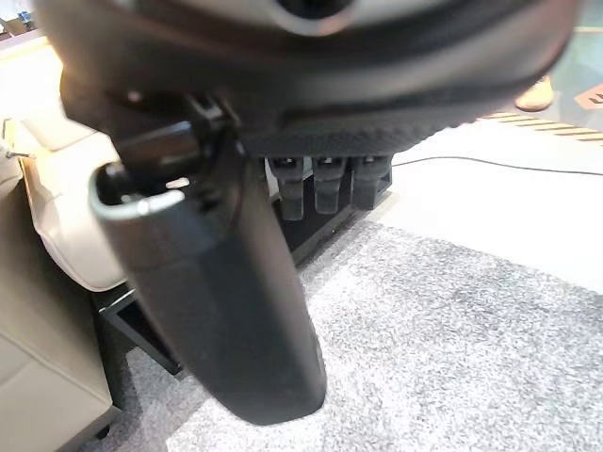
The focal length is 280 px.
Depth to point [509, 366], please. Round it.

Roughly 39 centimeters

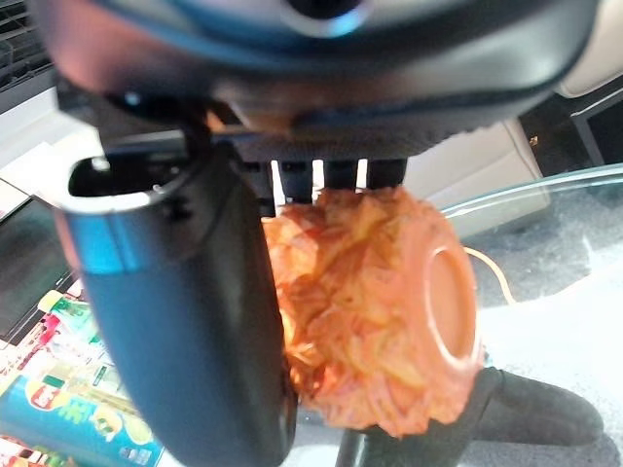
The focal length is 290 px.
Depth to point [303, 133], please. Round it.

Roughly 6 centimeters

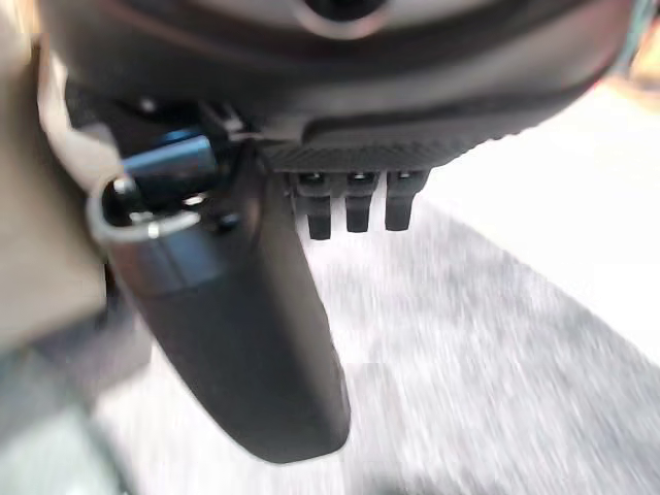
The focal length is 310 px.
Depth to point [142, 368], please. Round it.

Roughly 50 centimeters

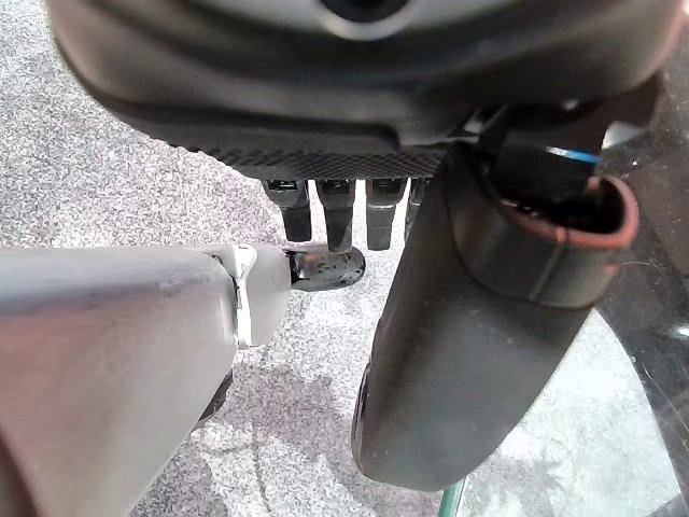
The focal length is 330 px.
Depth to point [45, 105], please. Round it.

Roughly 49 centimeters

